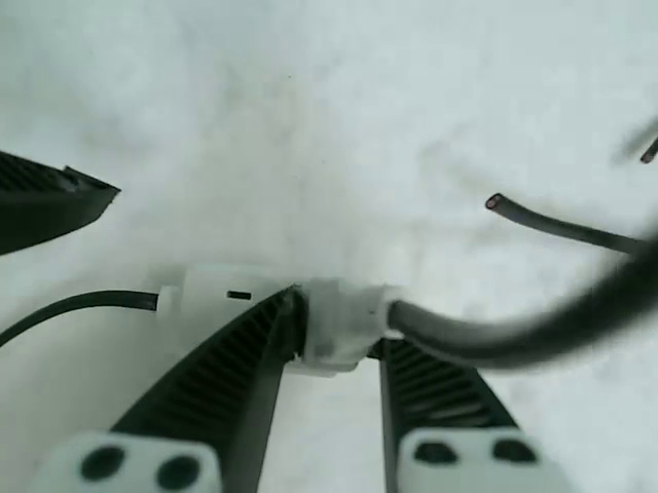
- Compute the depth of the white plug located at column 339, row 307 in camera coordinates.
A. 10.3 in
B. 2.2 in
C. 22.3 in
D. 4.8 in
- D
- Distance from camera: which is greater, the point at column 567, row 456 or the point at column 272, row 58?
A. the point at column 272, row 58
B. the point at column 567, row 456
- A
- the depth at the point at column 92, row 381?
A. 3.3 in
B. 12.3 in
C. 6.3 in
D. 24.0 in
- C
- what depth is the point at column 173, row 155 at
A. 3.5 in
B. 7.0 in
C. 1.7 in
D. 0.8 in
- B
